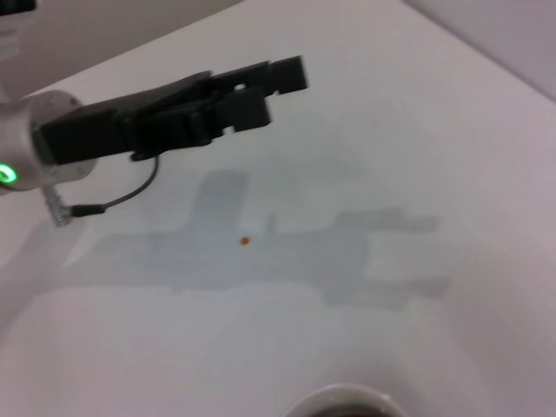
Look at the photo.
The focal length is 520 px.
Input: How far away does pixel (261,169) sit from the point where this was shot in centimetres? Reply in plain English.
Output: From the viewpoint of this photo, pixel (261,169) is 51 cm away.
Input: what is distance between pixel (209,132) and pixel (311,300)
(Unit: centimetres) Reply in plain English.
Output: Measured point to point, pixel (209,132) and pixel (311,300) are 21 cm apart.
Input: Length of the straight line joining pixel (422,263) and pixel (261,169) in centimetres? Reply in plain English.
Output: The estimated distance from pixel (261,169) to pixel (422,263) is 19 cm.
